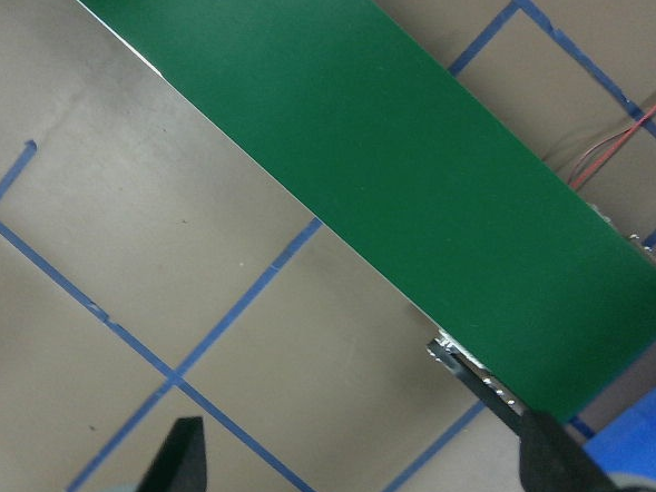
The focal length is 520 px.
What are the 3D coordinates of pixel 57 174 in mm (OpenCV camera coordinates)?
(-259, -69, 491)

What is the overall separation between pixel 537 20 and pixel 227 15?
26.3 cm

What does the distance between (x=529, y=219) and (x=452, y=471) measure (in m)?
0.278

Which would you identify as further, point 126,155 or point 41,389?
point 41,389

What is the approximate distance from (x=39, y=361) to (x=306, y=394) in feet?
0.904

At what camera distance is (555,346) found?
0.422 metres

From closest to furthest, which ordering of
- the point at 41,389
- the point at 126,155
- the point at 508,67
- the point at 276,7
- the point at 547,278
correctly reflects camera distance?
1. the point at 276,7
2. the point at 547,278
3. the point at 508,67
4. the point at 126,155
5. the point at 41,389

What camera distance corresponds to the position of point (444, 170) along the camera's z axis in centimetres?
39.9

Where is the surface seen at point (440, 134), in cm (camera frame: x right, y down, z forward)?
(8.5, -8.5, 39.3)

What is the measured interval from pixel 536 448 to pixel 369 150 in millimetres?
293

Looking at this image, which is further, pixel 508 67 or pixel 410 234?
pixel 508 67

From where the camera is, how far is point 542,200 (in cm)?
39.9

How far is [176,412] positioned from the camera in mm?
529

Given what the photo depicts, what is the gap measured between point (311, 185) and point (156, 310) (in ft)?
0.716

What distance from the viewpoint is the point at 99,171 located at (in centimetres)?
48.8

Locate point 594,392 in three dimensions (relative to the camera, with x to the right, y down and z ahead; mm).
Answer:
(218, 120, 428)

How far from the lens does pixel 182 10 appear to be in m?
0.387

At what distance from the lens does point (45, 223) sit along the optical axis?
0.500 m

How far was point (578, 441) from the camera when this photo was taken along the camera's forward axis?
51.1 cm

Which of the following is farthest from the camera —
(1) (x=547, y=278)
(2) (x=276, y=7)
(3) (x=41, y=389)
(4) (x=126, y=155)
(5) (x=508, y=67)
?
(3) (x=41, y=389)

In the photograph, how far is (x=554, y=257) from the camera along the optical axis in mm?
408

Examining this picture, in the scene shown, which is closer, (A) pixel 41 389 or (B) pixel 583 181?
(B) pixel 583 181

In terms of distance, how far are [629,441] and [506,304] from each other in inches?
8.38
